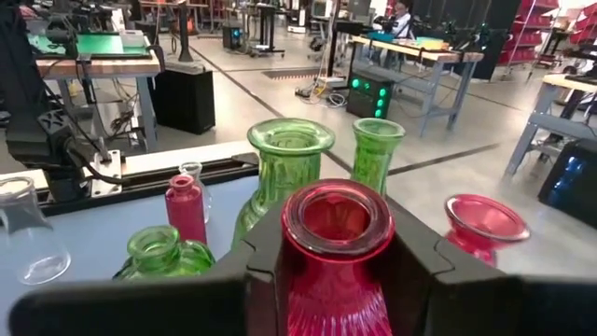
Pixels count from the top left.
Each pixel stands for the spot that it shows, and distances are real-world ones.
The Euclidean distance from the point at (195, 44) to the point at (110, 140) measures 5.0 metres.
The point at (414, 88) appears at a camera distance of 3.2 metres.
The depth of the point at (195, 44) exceeds that of the point at (62, 35) by 5.1 metres.
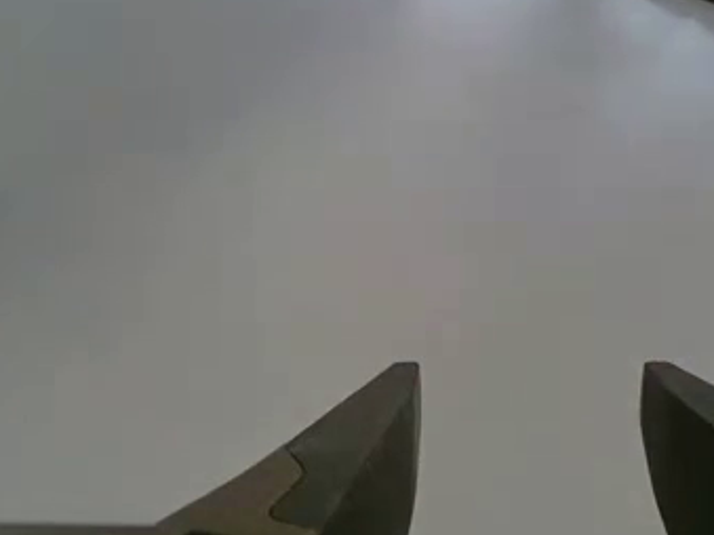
The Euclidean distance from the point at (45, 300) to the point at (506, 180) measures 0.2 metres.
The point at (399, 340) appears at a camera distance of 0.2 metres.
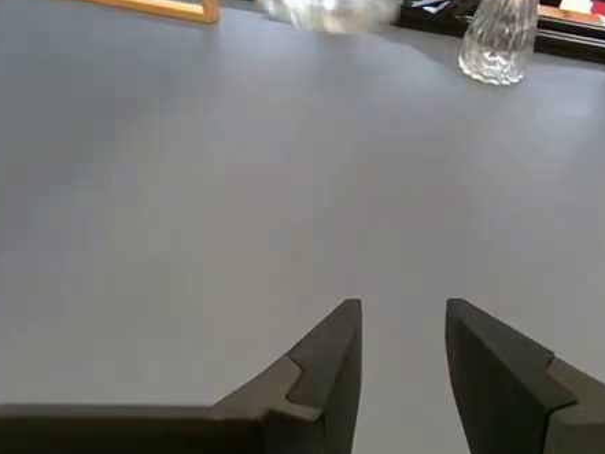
The Euclidean distance from the point at (275, 15) to the point at (255, 321) measures 0.4 metres.
The point at (398, 309) appears at a camera distance of 0.2 metres.
